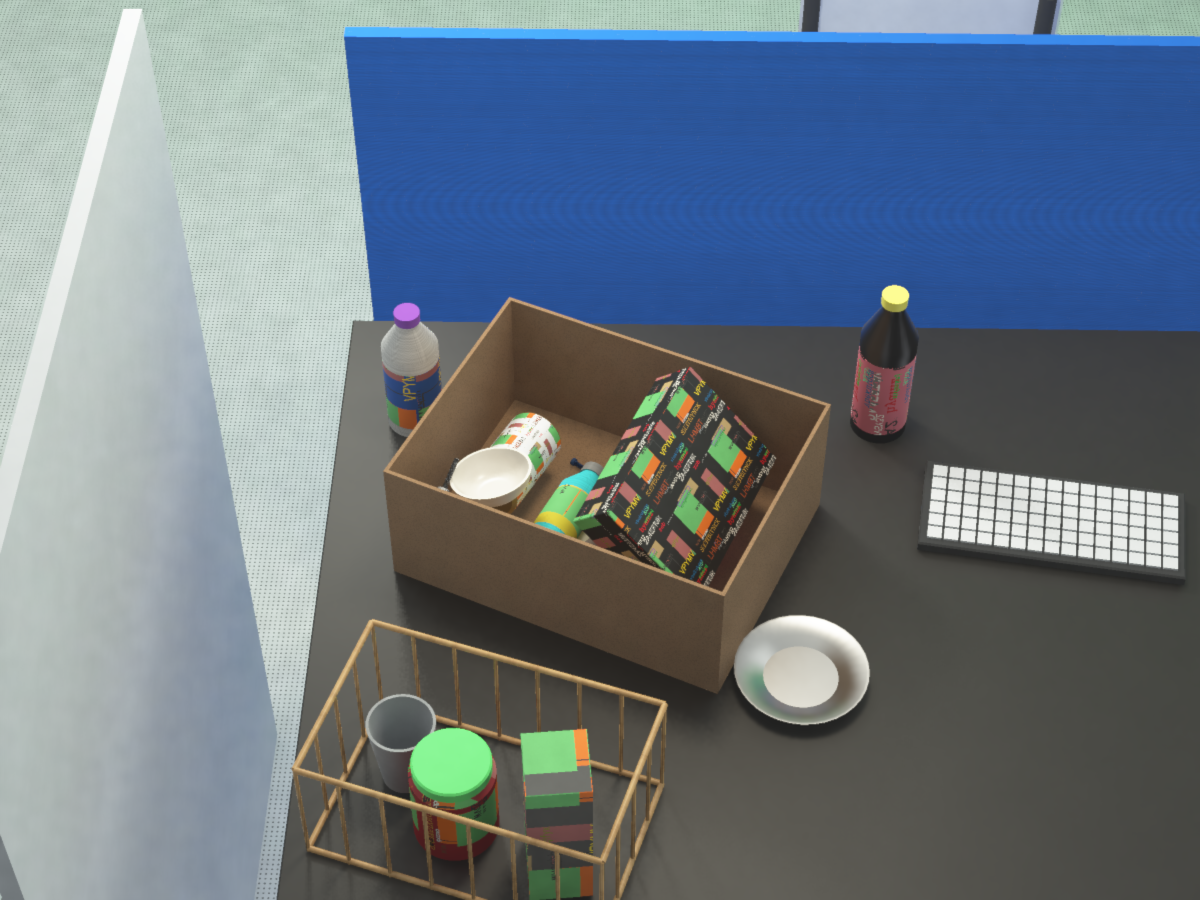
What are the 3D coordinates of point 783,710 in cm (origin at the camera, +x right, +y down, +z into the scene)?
(19.6, 27.9, 234.9)

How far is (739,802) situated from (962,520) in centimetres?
46.0

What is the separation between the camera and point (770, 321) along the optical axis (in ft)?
10.083

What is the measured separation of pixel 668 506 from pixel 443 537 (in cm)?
25.0

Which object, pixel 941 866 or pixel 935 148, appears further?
pixel 935 148

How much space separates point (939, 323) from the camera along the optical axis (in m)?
3.070

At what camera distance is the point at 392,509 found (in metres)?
2.408

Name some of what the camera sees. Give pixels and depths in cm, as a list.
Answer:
- plate (801, 669): 239.4 cm
- box (677, 481): 238.6 cm

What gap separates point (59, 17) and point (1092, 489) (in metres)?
2.933

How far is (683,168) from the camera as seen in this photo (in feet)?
9.414

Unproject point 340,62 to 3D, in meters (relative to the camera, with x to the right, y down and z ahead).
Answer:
(-0.545, -0.813, 4.606)

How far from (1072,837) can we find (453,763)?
2.107 ft

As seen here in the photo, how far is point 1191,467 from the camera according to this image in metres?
2.599

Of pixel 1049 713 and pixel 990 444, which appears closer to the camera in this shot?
pixel 1049 713

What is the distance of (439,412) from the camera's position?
2.451m

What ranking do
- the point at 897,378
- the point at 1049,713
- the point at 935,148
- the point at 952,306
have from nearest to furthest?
the point at 1049,713 → the point at 897,378 → the point at 935,148 → the point at 952,306

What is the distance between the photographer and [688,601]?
2285mm

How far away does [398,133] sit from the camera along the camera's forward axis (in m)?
2.834
